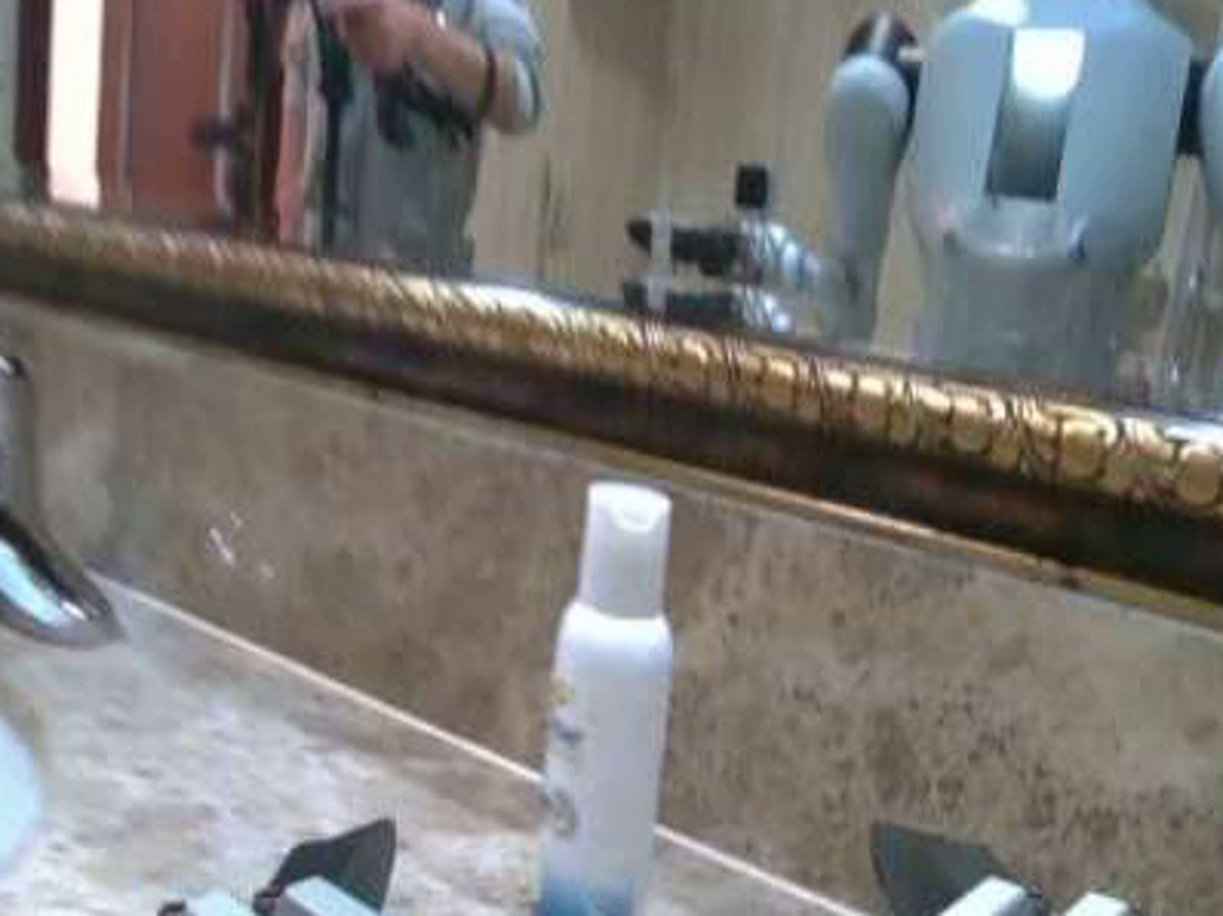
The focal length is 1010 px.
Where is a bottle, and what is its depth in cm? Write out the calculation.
Position in the image: (600, 720)
Endpoints: (547, 717), (669, 728)
Size in the image = sqrt((669 - 547)^2 + (728 - 717)^2) = 122 px
Actual size: about 3.9 cm
Distance = focal length * actual size / size in the image = 1010 * 3.9 / 122 = 32.3 cm
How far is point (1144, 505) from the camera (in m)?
0.370
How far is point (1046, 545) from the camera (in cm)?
39.3
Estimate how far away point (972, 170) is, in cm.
112.3
